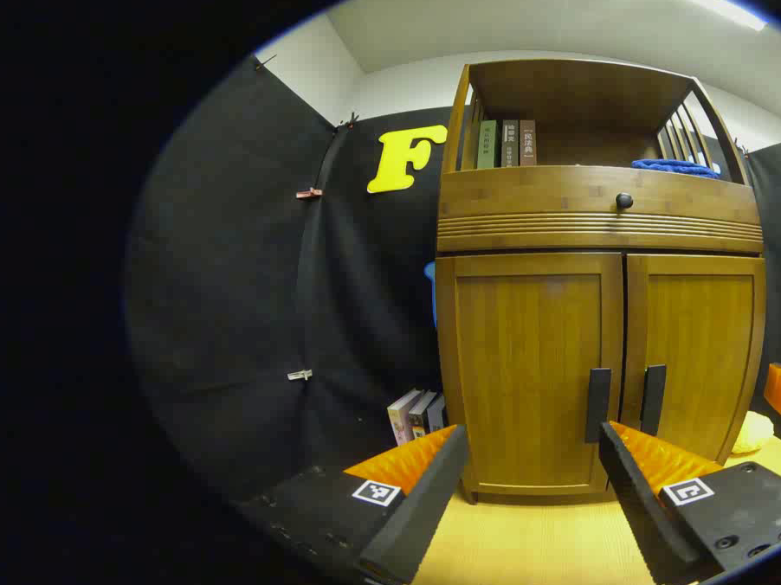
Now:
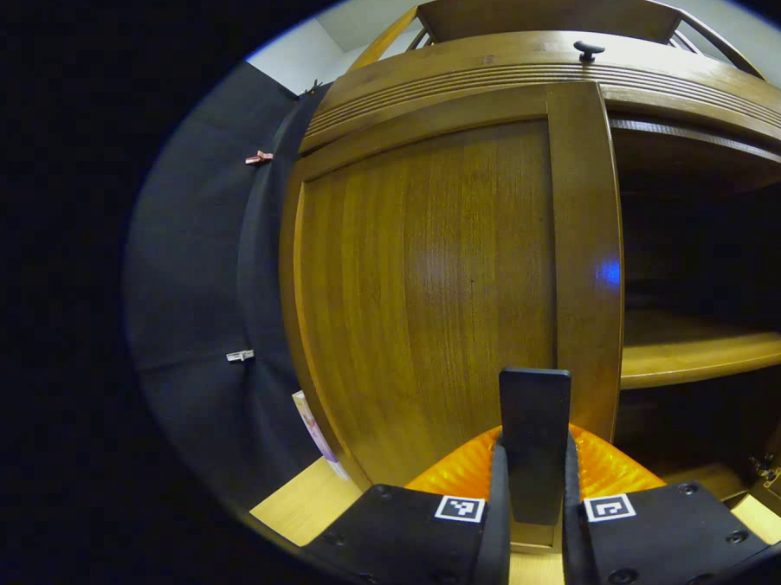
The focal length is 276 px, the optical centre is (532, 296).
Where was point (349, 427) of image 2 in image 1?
[476, 419]
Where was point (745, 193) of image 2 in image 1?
hidden
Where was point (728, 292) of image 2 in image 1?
hidden
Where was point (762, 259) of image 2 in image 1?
hidden
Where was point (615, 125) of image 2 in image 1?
[632, 258]
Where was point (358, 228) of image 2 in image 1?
[501, 311]
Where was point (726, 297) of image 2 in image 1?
hidden
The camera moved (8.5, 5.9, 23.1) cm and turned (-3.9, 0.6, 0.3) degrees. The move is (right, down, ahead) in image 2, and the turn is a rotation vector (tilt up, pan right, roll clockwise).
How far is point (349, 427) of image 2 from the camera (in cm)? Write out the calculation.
In image 1: (476, 419)
Lens distortion: too large to triangulate
Depth by eye ≈ 20.4 cm
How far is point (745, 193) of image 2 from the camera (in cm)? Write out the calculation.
In image 1: hidden, so can't triangulate
Depth by eye ≈ 30.5 cm
